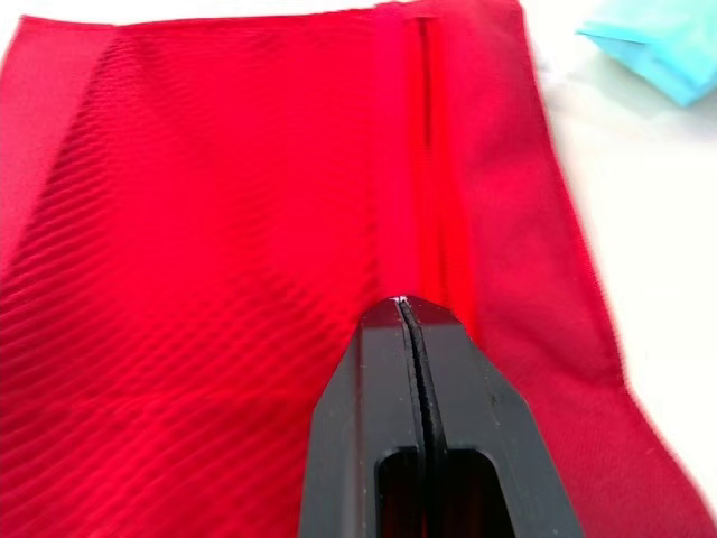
Q: What's the length of the vector from the spot at pixel x=468, y=318 to the spot at pixel x=555, y=333? (Unit: m) Roughly is fine.
A: Somewhere around 0.02 metres.
Q: How far is the spot at pixel x=12, y=95 away from the spot at pixel x=25, y=439? (Unit: m) Roughly is fine.
A: The distance is about 0.12 metres.
Q: how far is it the spot at pixel x=653, y=120 to the spot at pixel x=211, y=491
(Unit: m) Roughly is fine.
A: Approximately 0.16 metres.
